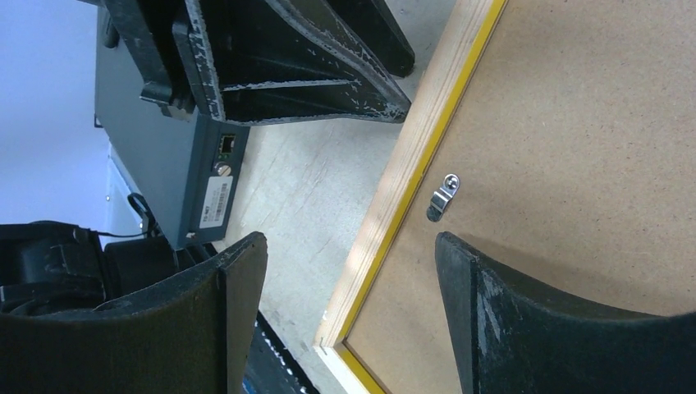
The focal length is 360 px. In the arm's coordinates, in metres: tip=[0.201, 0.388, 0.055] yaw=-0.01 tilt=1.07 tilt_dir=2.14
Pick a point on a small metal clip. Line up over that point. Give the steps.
Small metal clip: at (443, 194)
Going straight down, the gripper lands at: (392, 232)
Offset right in the image: about 0.024 m
Offset up in the image: about 0.018 m
Image right, in the arm's axes = (cos(yaw), sin(yaw)) = (cos(-0.01), sin(-0.01)) = (1.000, -0.010)
Image up, in the arm's axes = (-sin(yaw), cos(yaw)) = (0.010, 1.000)
Move = offset right * image right + offset up * image up = 0.024 * (1.000, -0.010) + 0.018 * (0.010, 1.000) = (0.024, 0.018) m
New position = tip + move = (0.201, 0.388) + (0.024, 0.018) = (0.225, 0.406) m
Length of the move = sqrt(0.024^2 + 0.018^2) = 0.030 m
Lined up before the move (within 0.02 m)? 0.030 >= 0.02, so no
